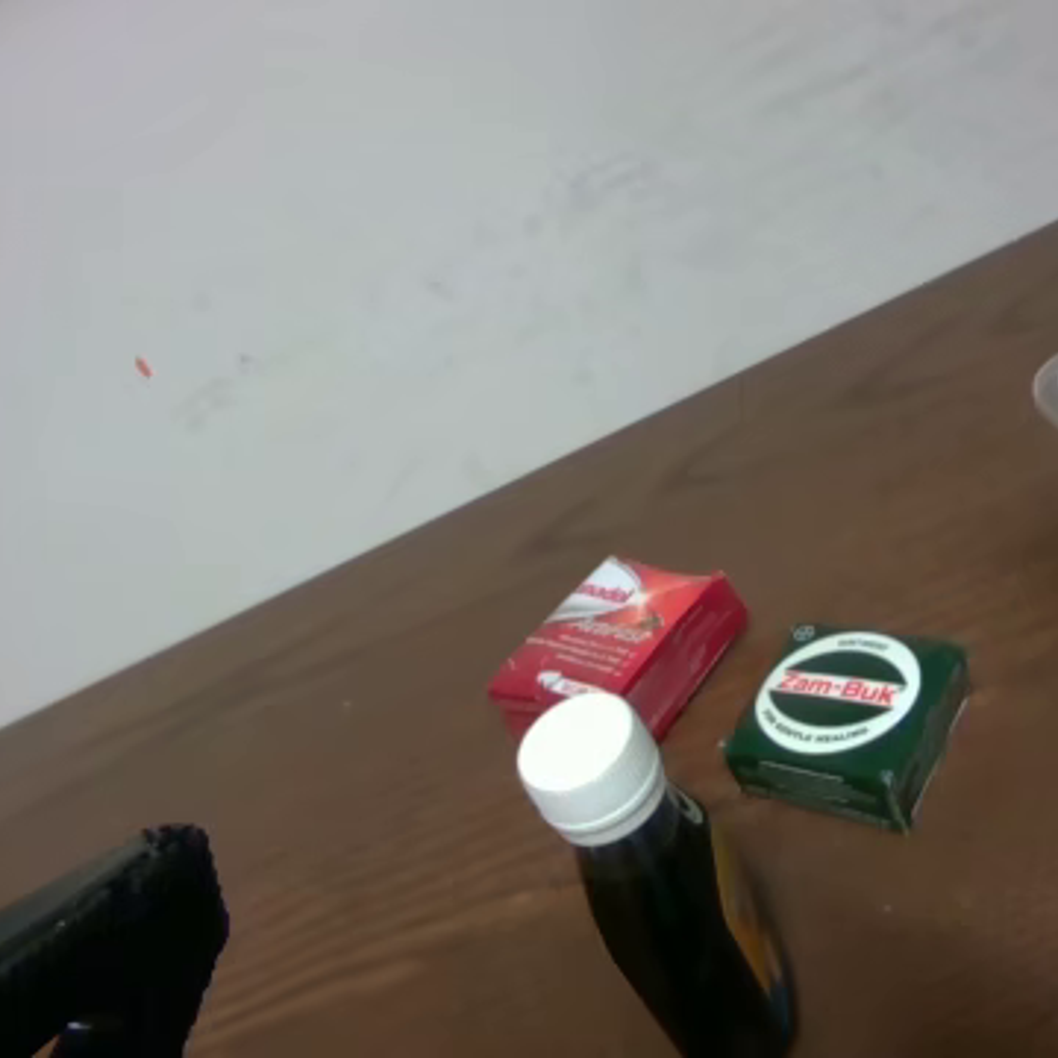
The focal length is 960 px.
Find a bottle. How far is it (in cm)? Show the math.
Location: (689, 938)
Edges: (594, 917), (728, 849)
Span in pixels = √((728 - 594)² + (917 - 849)²) = 150 px
True span ≈ 3.6 cm
Depth = focal length × true span / span in pixels = 960 × 3.6 / 150 = 23.0 cm
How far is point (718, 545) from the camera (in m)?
0.477
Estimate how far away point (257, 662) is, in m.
0.586
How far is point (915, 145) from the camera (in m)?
0.593
